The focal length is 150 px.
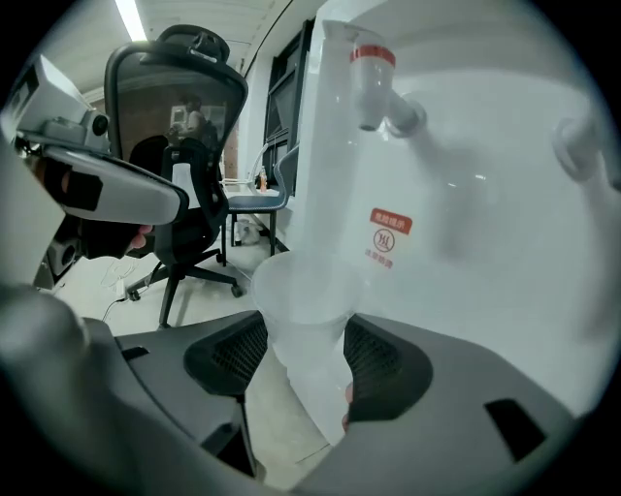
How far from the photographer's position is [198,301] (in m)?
0.637

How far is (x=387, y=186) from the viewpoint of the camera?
0.323 feet

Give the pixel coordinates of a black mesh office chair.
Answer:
(179,146)

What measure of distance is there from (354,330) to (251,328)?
0.058m

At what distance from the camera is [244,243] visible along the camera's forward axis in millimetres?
1263

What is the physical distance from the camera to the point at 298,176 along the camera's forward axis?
14.5 cm

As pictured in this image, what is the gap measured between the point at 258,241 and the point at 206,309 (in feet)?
2.634

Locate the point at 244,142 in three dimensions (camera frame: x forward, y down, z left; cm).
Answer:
(198.6, -165.9, 106.1)

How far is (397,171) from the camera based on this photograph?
0.294ft

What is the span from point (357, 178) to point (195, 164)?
553mm

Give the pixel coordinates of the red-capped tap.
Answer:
(371, 82)

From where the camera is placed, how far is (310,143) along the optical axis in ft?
0.386

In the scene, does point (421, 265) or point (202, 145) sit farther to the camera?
point (202, 145)

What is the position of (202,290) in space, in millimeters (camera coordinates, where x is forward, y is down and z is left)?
(711, 259, 611)

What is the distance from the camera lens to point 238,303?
684 millimetres

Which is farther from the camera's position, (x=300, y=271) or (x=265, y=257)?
(x=265, y=257)

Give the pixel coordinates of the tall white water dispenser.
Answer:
(466,253)

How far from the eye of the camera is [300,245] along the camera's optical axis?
0.163 metres

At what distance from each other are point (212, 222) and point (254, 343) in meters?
0.592

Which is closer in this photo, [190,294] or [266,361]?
[266,361]
